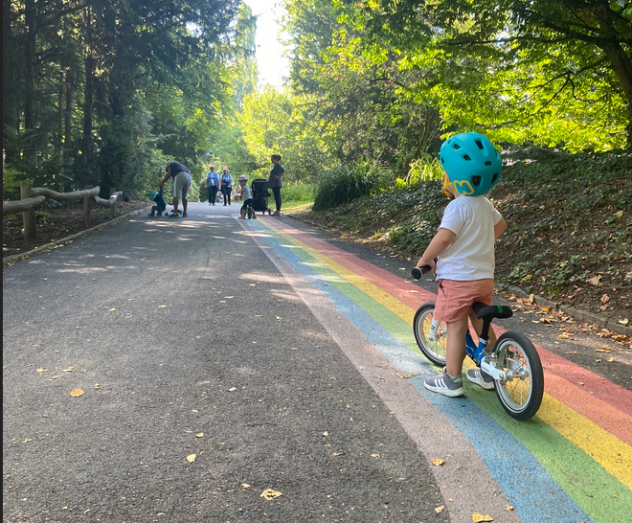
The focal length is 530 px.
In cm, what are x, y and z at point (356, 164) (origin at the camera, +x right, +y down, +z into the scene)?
(192, -459, 2497)

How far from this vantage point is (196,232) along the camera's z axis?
13828 mm

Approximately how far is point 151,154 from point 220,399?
22.9 m

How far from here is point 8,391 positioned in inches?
149

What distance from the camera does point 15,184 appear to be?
10664mm

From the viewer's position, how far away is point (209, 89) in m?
25.0

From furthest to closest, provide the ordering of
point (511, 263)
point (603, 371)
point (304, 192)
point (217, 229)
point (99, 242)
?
point (304, 192), point (217, 229), point (99, 242), point (511, 263), point (603, 371)

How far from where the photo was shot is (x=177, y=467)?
2861 millimetres

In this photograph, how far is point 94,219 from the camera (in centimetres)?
1505

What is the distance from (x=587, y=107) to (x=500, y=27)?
4.52 metres

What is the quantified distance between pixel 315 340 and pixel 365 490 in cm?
245

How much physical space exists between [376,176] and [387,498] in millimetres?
17614

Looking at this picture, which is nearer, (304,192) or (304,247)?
(304,247)

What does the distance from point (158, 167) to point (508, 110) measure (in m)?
18.9

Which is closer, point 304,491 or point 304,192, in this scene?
point 304,491

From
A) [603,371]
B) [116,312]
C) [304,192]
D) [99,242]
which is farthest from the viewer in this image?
[304,192]

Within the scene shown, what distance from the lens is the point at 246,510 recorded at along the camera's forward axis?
253cm

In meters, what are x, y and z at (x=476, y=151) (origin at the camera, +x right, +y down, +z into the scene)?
(1.08, -0.74, 3.55)

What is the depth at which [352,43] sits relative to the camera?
52.7 ft

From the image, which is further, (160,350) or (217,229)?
(217,229)

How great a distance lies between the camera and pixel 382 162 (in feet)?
79.0

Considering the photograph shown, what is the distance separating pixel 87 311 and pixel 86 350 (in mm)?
1376

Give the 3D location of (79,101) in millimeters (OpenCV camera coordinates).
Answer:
(-9922, -6742, 22219)
